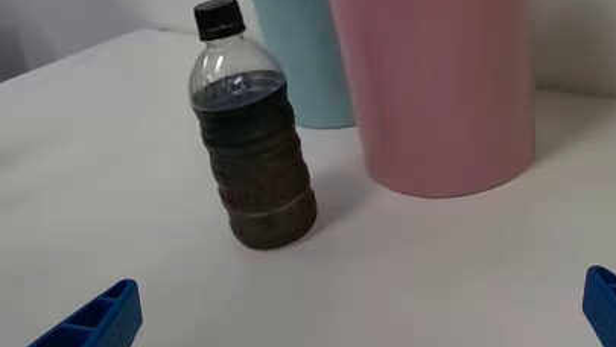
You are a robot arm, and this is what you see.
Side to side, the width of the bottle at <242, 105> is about 6.3 cm.
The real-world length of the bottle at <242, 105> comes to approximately 18.5 cm.
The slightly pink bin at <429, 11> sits 40.2 cm from the camera.
